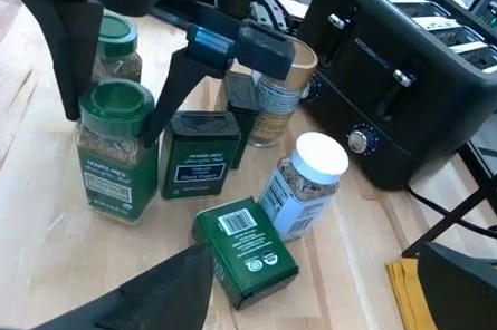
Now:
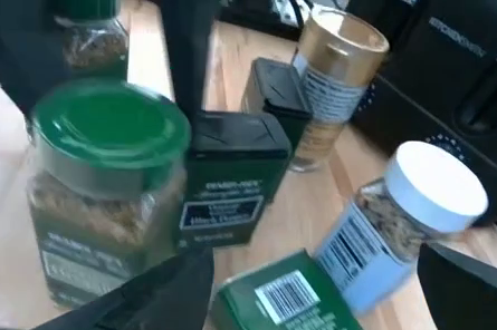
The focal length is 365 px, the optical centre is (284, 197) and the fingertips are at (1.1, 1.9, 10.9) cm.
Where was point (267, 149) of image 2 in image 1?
[225, 135]
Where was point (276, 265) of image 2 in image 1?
[231, 205]
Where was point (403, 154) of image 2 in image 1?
[303, 141]
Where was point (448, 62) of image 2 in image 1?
[367, 71]
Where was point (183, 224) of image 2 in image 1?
[176, 179]
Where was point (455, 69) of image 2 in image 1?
[371, 76]
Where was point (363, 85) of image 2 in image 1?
[300, 89]
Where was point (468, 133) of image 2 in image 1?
[380, 122]
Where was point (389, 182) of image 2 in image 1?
[292, 156]
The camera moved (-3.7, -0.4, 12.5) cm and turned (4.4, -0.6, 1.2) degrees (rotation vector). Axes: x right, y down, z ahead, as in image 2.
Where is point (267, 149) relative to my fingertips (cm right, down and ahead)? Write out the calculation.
Same point in image 1: (225, 135)
Lens distortion: small
With the camera's turn undone = (225, 135) rotated by (-4.4, 0.6, -1.2) degrees = (228, 165)
Parallax in x = 228 - 267 = -39 px
Pixels from centre = 228 - 284 = -56 px
Depth = (focal length * move right - pixels from centre * move ahead) / parallax = (365 * (-3.7) - (-56) * 12.5) / (-39) = (-1350.5 - (-700)) / (-39) = -650.5 / (-39) = 16.7 cm
Right of the camera = (x - centre x) * depth / focal length = (267 - 284) * 16.7 / 365 = -0.8 cm
Down from the camera = (y - centre y) * depth / focal length = (149 - 197) * 16.7 / 365 = -2.2 cm
Offset = (right, down, depth) - fingertips = (-0.8, -2.2, 16.7) - (1.1, 1.9, 10.9) = (-1.9, -4.1, 5.8) cm
Would closing now pinch that exact spot? no
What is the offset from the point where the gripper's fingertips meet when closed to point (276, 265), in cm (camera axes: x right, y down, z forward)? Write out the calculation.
Same point in image 1: (231, 205)
Lens distortion: small
With the camera's turn undone = (231, 205) rotated by (-4.4, 0.6, -1.2) degrees = (235, 234)
Parallax in x = 235 - 276 = -41 px
Pixels from centre = 235 - 284 = -49 px
Depth = (focal length * move right - pixels from centre * move ahead) / parallax = (365 * (-3.7) - (-49) * 12.5) / (-41) = (-1350.5 - (-612.5)) / (-41) = -738 / (-41) = 18.0 cm
Right of the camera = (x - centre x) * depth / focal length = (276 - 284) * 18.0 / 365 = -0.4 cm
Down from the camera = (y - centre y) * depth / focal length = (265 - 197) * 18.0 / 365 = 3.4 cm
Offset = (right, down, depth) - fingertips = (-0.4, 3.4, 18.0) - (1.1, 1.9, 10.9) = (-1.5, 1.5, 7.1) cm
Would closing now pinch that exact spot? no
